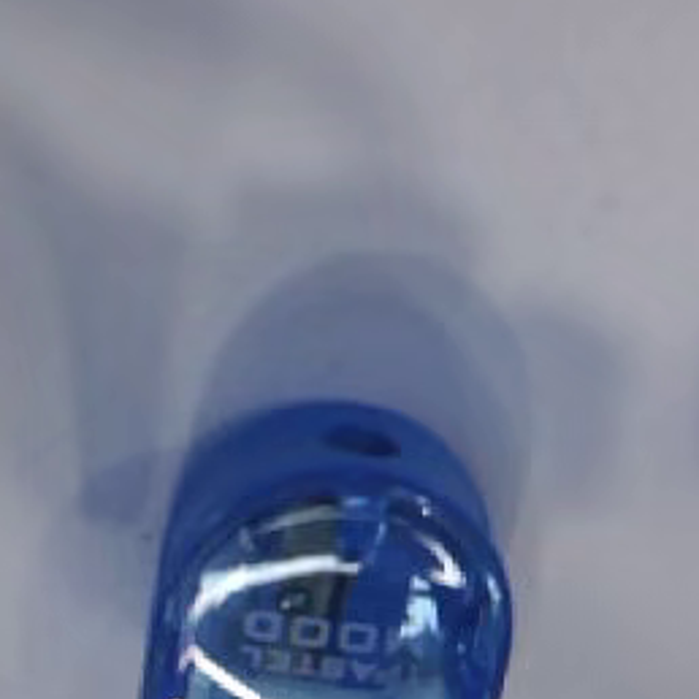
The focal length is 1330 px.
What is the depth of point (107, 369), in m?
0.135
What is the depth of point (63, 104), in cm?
12.4
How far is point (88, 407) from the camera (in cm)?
13.7
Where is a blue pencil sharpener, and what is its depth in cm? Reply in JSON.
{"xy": [331, 632], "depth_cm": 13.0}
